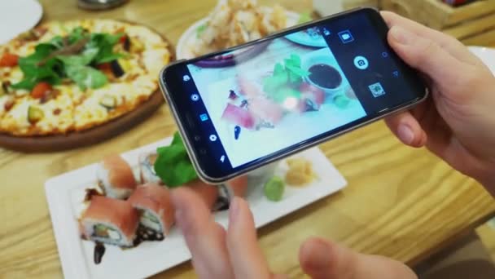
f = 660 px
The real-world width of the sushi roll located at column 110, row 222 is close to 0.041 m.
The width across the smartphone located at column 286, row 93 works out to 0.078 m.
The distance from the camera to the smartphone located at column 286, row 93 comes out to 0.438 m.
The z-distance from the camera to the sushi roll located at column 110, row 222 is 0.466 m.
In the real world, the longest dimension of the smartphone located at column 286, row 93 is about 0.152 m.
